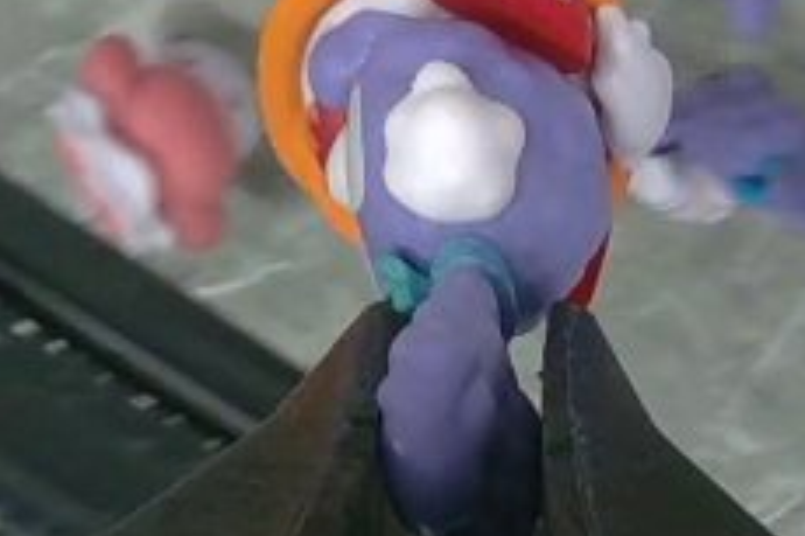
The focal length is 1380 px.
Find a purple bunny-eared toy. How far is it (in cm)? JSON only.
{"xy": [467, 159], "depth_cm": 13.4}
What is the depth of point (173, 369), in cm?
42.0
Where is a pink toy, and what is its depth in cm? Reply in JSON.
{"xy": [155, 131], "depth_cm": 33.8}
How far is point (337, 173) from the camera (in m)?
0.15
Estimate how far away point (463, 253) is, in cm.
13.5
